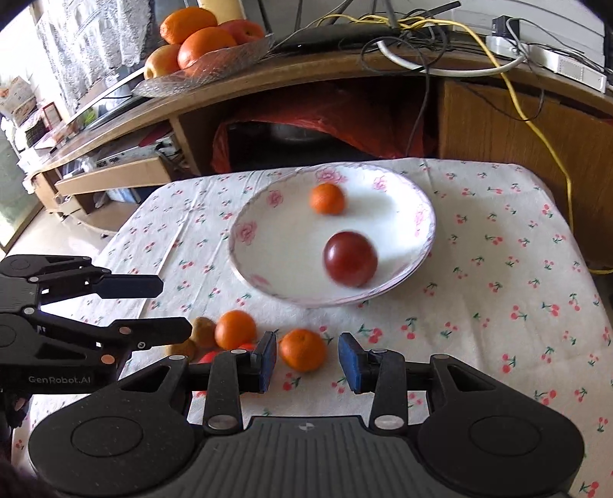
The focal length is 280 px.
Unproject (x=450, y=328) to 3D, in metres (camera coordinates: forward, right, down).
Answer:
(0.186, 0.104, 0.042)

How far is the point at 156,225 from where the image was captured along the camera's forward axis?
34.6 cm

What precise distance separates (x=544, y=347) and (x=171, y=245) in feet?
1.25

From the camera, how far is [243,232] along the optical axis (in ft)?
0.86

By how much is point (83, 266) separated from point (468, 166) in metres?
0.40

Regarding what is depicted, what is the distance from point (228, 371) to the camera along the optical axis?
7.9cm

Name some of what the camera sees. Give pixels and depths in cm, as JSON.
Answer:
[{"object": "white flowered bowl", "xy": [245, 234], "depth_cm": 26.3}, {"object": "apple", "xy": [244, 30], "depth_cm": 30.2}, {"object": "mandarin", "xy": [303, 349], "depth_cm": 18.0}, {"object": "dark red fruit", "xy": [349, 259], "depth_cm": 20.5}]

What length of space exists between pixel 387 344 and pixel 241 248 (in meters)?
0.15

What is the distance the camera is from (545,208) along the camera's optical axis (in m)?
0.22

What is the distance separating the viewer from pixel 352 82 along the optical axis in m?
0.40

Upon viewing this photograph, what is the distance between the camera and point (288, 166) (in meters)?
0.42

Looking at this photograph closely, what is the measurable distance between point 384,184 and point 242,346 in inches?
7.99

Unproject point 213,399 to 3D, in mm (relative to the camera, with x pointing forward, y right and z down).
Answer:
(64, -24, 32)

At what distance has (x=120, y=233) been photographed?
356mm

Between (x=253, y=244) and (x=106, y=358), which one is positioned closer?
(x=106, y=358)

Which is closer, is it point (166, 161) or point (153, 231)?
point (153, 231)

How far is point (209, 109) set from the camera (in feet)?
1.39

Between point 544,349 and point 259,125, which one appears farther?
point 259,125
